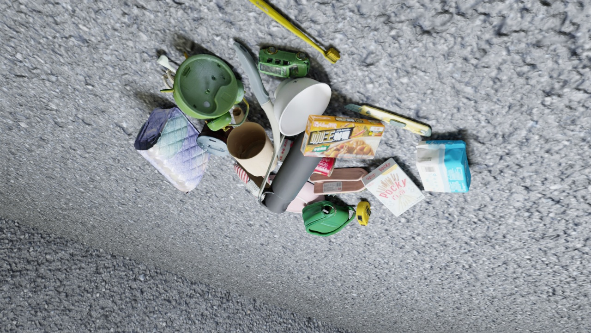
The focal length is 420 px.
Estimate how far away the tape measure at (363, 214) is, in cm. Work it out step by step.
Edges: (363, 200), (363, 225)
Real size across the line of sight: about 6.8 cm
Size in pixels = 225 - 200 = 25 px
Distance = focal length * real size / size in pixels = 420 * 6.8 / 25 = 114.2 cm
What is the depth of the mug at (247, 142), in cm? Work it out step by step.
Edges: (236, 108), (262, 176)
Real size across the line of sight: about 15.5 cm
Size in pixels = sqrt((262 - 236)^2 + (176 - 108)^2) = 73 px
Distance = focal length * real size / size in pixels = 420 * 15.5 / 73 = 89.2 cm
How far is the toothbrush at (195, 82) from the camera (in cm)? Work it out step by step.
Edges: (160, 90), (244, 90)
Real size across the line of sight: about 16.8 cm
Size in pixels = 244 - 160 = 84 px
Distance = focal length * real size / size in pixels = 420 * 16.8 / 84 = 84.0 cm
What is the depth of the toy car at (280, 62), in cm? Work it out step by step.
Edges: (258, 56), (310, 66)
Real size across the line of sight: about 9.1 cm
Size in pixels = sqrt((310 - 258)^2 + (66 - 56)^2) = 53 px
Distance = focal length * real size / size in pixels = 420 * 9.1 / 53 = 72.1 cm
